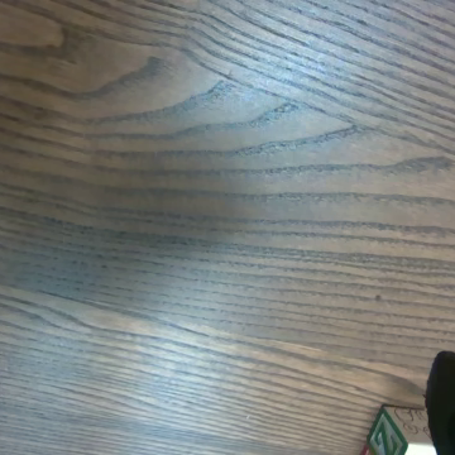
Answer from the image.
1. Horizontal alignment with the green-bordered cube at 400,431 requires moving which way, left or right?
right
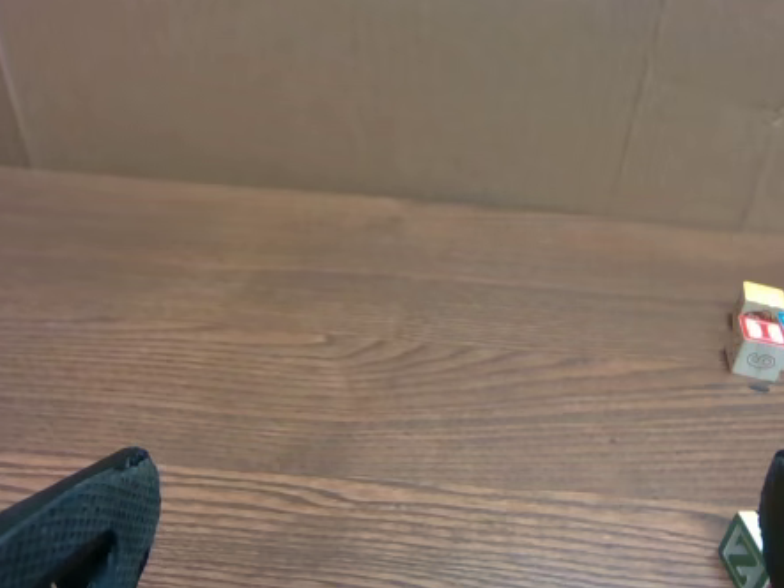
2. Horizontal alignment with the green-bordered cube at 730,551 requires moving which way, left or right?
right
